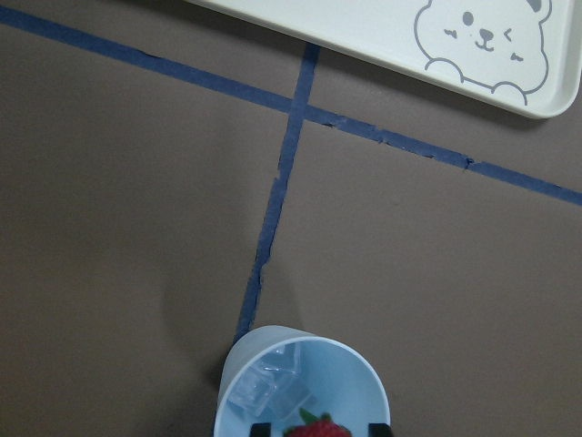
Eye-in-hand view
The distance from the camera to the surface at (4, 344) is 0.226 metres.
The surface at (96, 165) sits 0.241 metres from the camera.
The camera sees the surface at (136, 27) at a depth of 0.249 metres.
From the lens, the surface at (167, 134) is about 0.250 metres away.
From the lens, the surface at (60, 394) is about 0.231 metres away.
